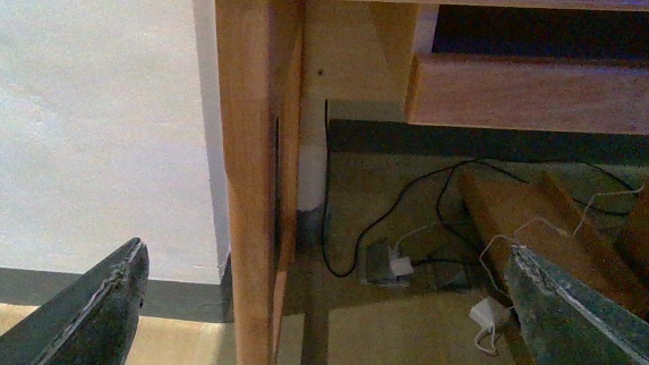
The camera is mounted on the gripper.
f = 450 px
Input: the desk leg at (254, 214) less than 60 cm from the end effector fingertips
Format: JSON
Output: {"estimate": true}
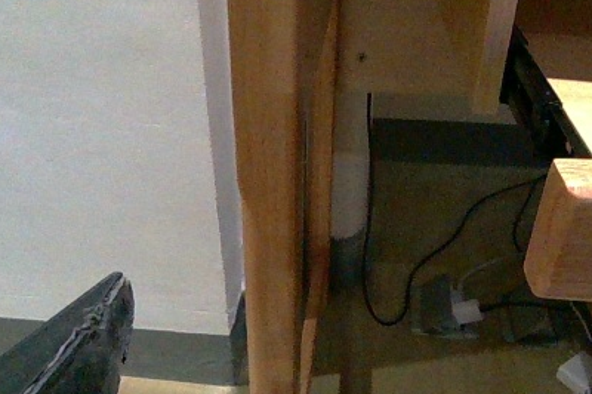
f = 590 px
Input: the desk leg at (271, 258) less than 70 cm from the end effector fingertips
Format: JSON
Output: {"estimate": true}
